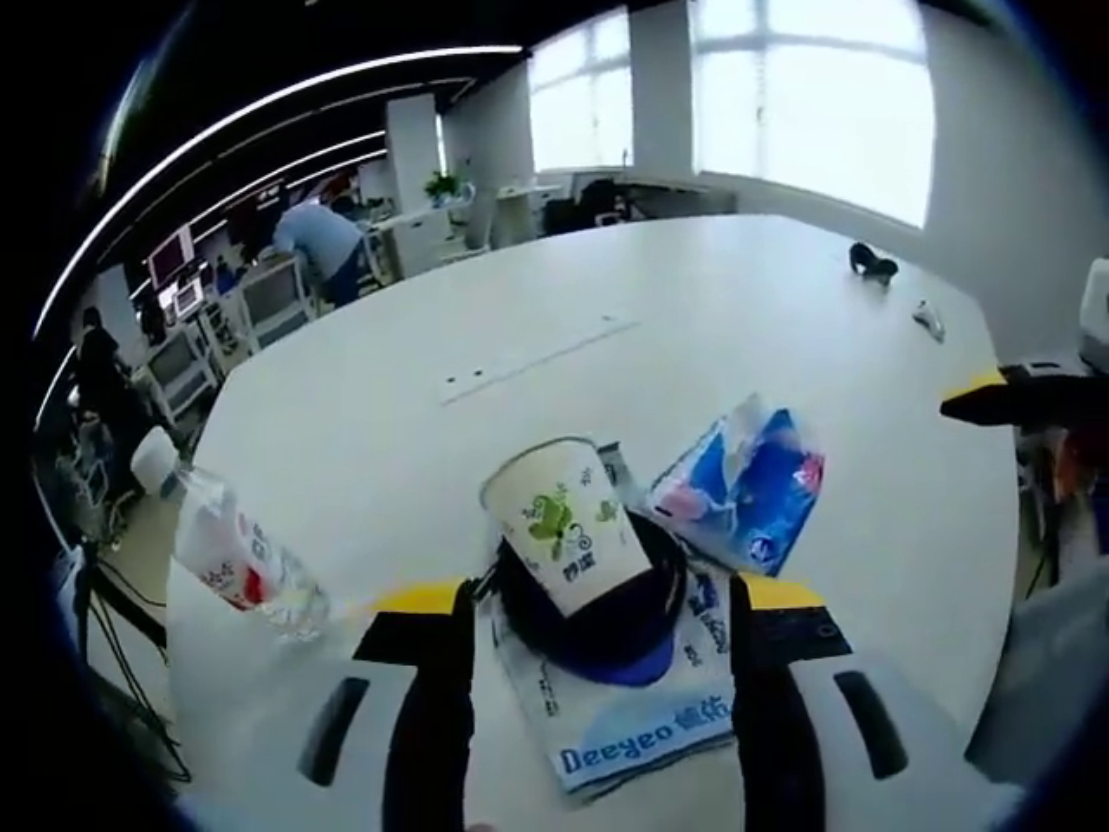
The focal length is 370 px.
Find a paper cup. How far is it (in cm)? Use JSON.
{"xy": [557, 507], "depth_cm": 17.0}
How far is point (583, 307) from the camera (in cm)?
53.4
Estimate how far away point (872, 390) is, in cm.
35.6
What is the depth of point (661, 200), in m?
2.216
